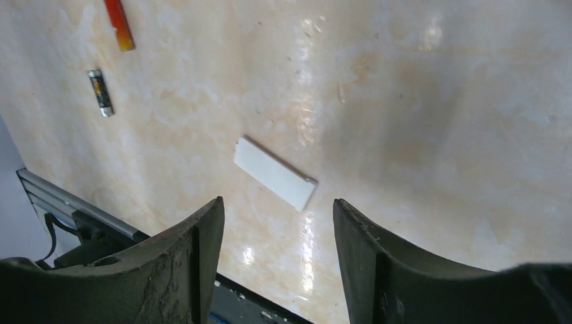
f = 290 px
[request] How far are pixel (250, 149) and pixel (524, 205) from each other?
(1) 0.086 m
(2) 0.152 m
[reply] 2
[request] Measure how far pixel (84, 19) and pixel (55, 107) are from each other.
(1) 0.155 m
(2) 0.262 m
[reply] 1
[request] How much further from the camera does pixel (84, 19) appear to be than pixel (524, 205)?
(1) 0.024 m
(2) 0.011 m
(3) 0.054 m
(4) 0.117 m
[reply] 4
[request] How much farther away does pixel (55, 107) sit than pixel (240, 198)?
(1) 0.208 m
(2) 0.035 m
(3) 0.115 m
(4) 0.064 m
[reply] 3
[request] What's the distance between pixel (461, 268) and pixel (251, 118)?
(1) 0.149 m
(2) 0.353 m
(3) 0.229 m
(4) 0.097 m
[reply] 1
